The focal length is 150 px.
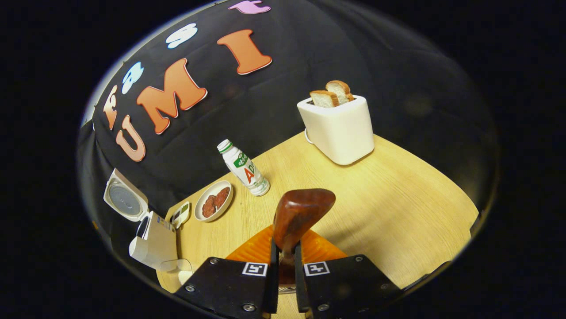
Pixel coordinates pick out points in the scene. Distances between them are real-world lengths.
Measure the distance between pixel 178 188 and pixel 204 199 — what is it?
0.36 m

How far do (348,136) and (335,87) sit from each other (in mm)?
130

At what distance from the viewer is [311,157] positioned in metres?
0.42

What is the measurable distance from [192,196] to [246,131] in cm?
48.4

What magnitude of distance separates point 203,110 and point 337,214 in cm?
64.4

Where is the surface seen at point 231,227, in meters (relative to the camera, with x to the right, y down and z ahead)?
(-0.144, 0.203, 0.330)

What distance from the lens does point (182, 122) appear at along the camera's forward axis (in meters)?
0.51

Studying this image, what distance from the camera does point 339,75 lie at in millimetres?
508

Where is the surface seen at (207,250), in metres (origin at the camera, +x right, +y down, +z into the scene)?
(-0.221, 0.287, 0.285)

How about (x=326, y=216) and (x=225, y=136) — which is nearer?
(x=326, y=216)

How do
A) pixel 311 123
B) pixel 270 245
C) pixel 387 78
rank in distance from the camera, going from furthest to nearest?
1. pixel 387 78
2. pixel 311 123
3. pixel 270 245

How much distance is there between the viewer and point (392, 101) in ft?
1.53

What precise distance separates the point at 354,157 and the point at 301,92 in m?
0.43

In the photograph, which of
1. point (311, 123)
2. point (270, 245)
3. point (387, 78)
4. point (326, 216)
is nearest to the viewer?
point (270, 245)

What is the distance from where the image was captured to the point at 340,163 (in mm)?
306

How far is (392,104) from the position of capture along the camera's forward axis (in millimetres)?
480

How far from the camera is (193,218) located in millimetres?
452

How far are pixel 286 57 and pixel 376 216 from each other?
68.3 cm

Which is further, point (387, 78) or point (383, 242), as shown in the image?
point (387, 78)

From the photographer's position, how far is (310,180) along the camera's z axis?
345 mm

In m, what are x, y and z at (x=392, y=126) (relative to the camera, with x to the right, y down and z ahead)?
(0.563, -0.213, 0.552)

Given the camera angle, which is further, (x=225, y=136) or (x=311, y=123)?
(x=225, y=136)

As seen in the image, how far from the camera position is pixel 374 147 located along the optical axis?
1.028ft
